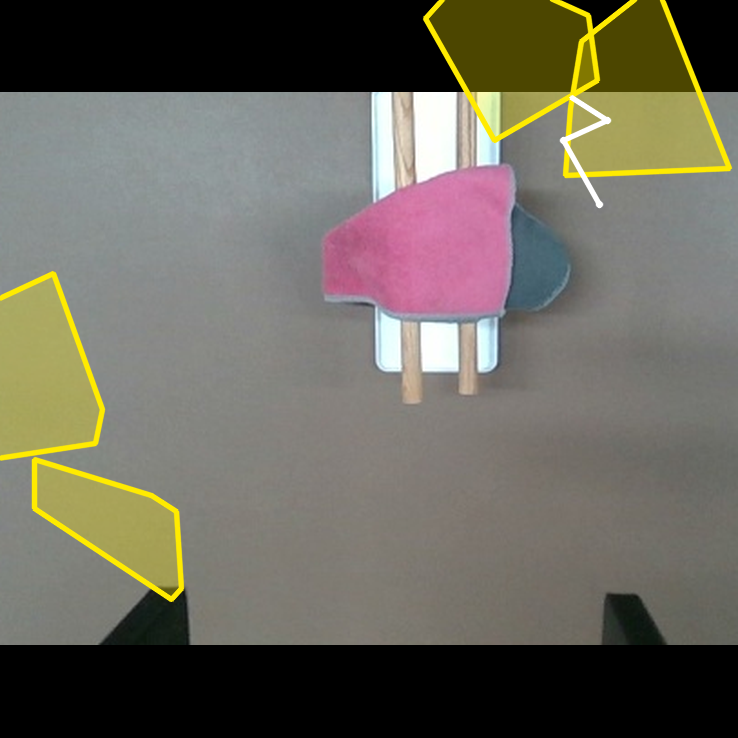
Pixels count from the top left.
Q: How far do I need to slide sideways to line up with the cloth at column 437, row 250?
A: 0.6 cm to the right
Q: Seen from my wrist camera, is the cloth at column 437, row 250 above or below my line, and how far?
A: 11.2 cm up
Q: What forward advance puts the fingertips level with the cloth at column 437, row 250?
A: 31.8 cm
